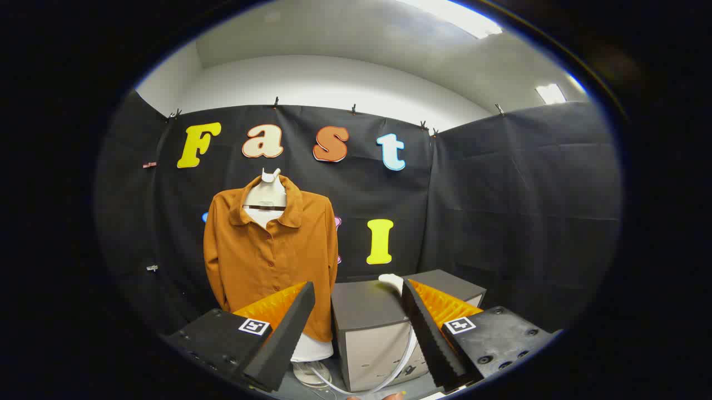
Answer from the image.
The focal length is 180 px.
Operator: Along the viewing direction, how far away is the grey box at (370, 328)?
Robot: In this image, the depth of the grey box at (370, 328) is roughly 360 millimeters.
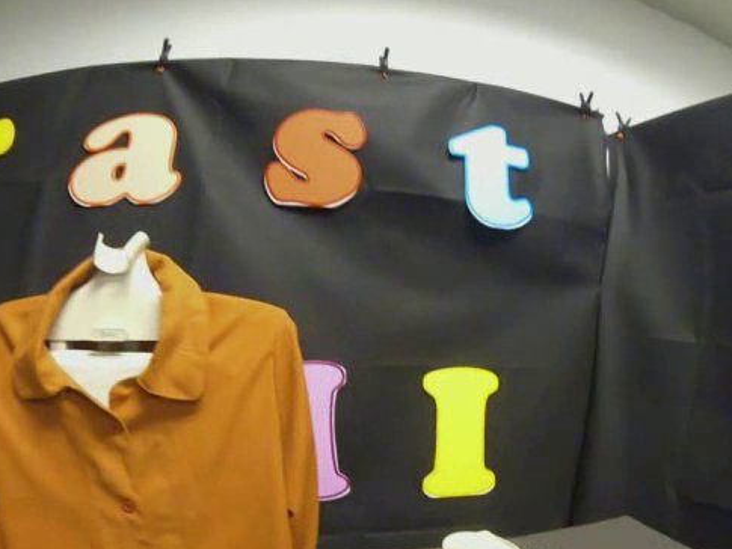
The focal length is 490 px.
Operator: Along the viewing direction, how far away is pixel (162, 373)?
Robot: In this image, the depth of pixel (162, 373) is roughly 459 millimeters.
